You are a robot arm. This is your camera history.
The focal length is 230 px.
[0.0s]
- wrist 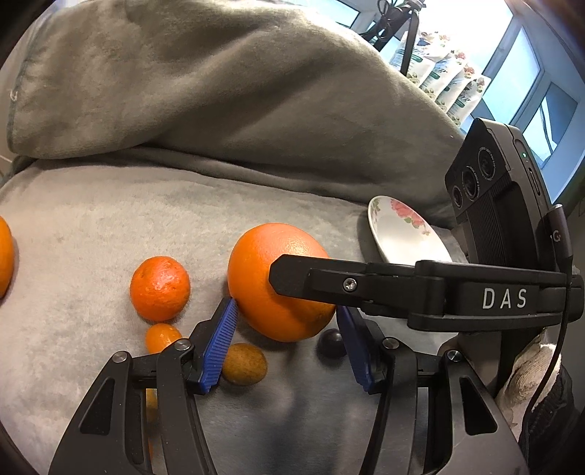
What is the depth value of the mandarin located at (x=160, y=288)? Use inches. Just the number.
4.3

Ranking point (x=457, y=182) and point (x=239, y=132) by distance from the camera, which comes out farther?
point (x=239, y=132)

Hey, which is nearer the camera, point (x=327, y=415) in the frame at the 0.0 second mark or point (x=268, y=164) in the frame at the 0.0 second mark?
point (x=327, y=415) in the frame at the 0.0 second mark

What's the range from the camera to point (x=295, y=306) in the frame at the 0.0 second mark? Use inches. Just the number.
4.2

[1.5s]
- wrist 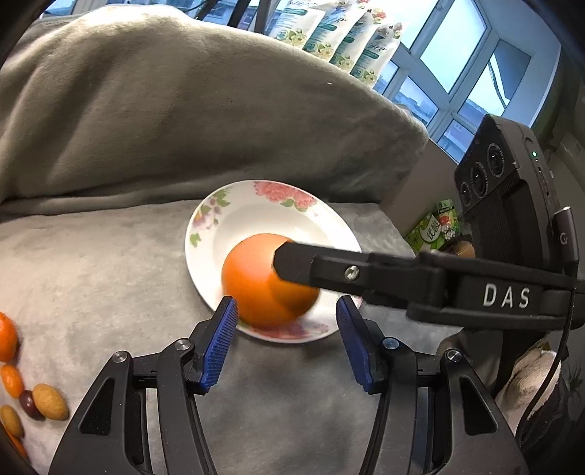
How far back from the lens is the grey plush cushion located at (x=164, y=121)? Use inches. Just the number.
6.1

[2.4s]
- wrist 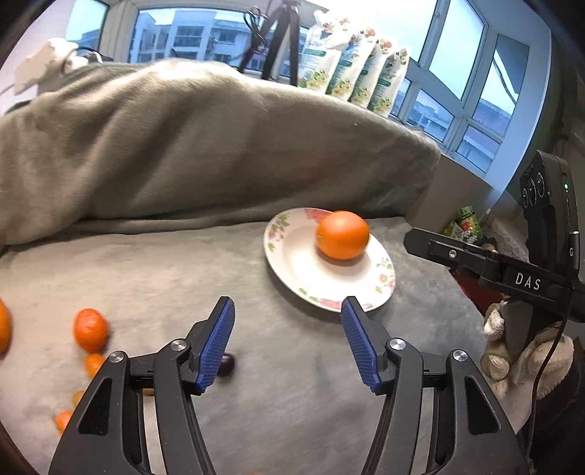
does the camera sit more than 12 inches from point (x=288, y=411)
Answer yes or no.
No.

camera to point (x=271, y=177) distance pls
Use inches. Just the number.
11.5

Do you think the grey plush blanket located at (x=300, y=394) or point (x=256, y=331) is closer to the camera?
grey plush blanket located at (x=300, y=394)

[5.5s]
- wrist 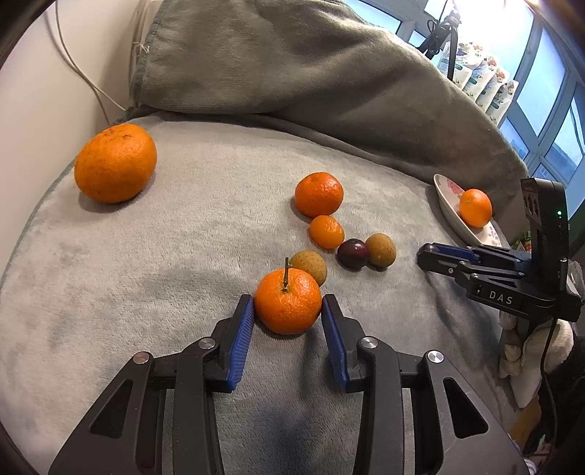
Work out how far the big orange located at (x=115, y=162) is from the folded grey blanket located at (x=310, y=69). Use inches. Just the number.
9.1

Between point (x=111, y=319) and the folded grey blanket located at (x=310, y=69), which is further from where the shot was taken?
folded grey blanket located at (x=310, y=69)

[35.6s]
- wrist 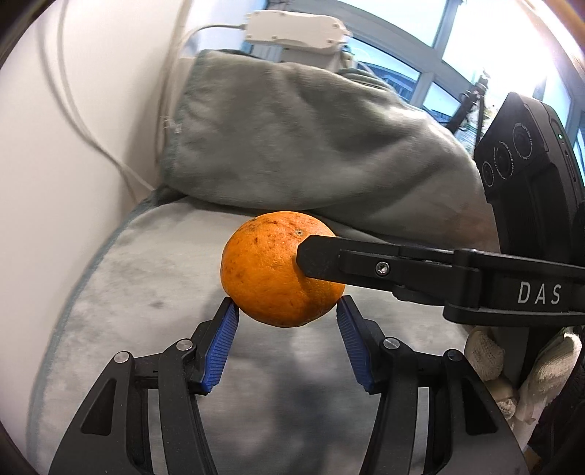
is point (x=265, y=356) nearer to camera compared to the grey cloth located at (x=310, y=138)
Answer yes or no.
Yes.

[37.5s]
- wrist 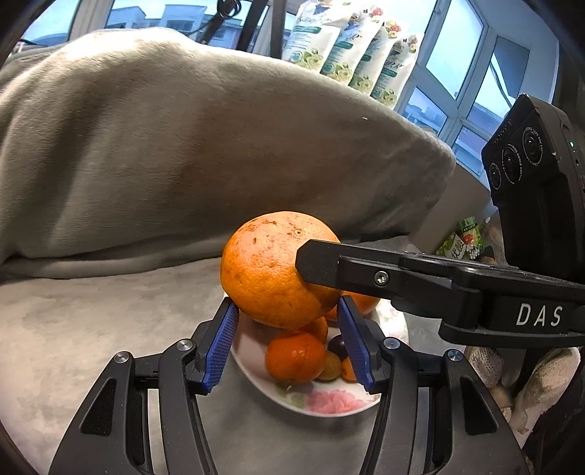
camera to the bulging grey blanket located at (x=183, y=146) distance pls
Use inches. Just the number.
5.1

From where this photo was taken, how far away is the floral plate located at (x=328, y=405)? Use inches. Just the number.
5.0

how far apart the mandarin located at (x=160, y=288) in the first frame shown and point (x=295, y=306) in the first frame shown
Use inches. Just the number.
2.9

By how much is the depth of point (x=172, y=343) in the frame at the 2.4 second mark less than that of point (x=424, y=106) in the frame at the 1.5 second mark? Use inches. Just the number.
46.2

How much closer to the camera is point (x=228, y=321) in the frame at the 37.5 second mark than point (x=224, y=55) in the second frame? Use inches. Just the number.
1.4

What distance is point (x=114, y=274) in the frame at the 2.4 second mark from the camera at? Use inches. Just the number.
7.7

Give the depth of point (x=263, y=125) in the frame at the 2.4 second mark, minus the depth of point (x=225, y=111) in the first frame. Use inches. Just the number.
2.0

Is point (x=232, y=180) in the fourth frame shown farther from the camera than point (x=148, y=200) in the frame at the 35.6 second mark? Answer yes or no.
No.

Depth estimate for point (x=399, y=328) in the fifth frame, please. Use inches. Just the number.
8.9

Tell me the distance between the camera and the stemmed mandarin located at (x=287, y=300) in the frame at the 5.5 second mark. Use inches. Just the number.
4.2

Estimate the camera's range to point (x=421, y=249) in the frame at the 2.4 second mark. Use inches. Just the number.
5.2

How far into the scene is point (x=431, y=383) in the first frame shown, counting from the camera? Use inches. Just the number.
2.2

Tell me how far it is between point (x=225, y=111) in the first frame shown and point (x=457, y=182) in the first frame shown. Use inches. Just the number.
8.1

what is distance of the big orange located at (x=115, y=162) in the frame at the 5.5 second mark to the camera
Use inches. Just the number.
4.5

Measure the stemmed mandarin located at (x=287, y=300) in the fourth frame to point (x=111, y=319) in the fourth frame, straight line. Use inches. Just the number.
3.9

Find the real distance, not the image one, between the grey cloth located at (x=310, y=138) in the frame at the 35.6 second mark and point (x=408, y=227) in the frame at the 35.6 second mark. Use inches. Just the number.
8.0

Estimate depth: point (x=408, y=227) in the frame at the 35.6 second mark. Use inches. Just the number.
12.4

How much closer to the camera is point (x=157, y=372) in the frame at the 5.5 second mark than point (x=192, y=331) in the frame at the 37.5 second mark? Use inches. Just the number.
3.9

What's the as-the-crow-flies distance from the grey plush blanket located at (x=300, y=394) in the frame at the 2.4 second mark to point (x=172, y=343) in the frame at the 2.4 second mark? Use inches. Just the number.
5.7

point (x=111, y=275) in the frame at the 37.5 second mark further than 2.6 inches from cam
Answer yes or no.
Yes.

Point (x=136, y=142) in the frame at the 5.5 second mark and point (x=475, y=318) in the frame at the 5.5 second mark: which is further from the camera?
point (x=475, y=318) in the frame at the 5.5 second mark

